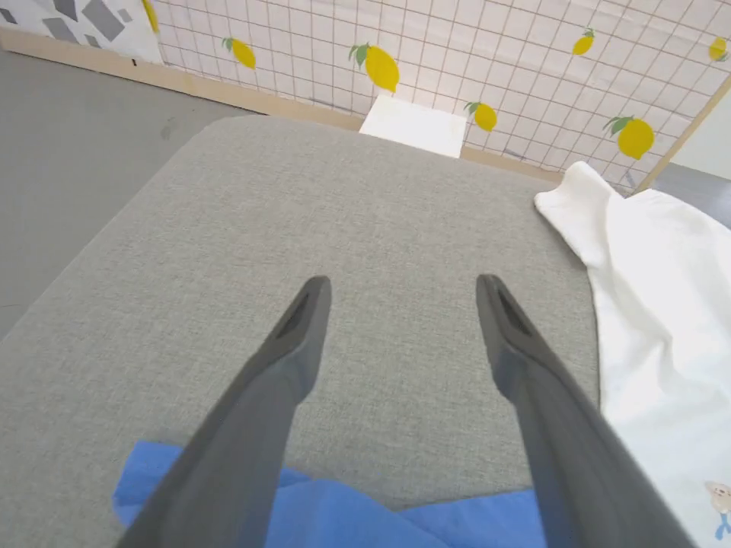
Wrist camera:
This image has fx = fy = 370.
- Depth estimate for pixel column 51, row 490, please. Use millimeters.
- The camera is 221 mm from pixel column 51, row 490.
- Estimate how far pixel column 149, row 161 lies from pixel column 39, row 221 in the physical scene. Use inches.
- It's about 10.0 in.
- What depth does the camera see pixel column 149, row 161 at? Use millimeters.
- Roughly 901 mm.
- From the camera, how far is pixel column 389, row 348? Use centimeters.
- It's 27.2 cm away.
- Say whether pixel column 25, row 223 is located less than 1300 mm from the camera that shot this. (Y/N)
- Y.
